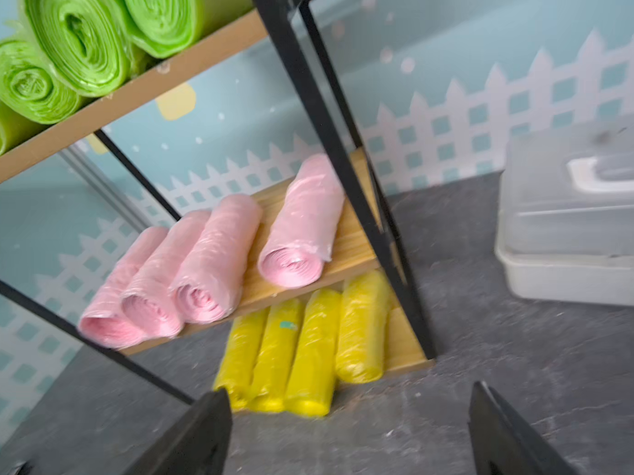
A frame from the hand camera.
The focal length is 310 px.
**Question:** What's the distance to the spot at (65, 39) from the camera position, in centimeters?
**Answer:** 17.8cm

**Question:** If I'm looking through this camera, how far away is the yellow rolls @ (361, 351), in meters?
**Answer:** 0.342m

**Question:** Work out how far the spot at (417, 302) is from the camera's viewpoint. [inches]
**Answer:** 16.2in

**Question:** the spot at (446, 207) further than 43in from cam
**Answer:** no

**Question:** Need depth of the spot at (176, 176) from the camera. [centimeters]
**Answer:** 79.8cm

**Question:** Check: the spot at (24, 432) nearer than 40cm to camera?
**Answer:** no

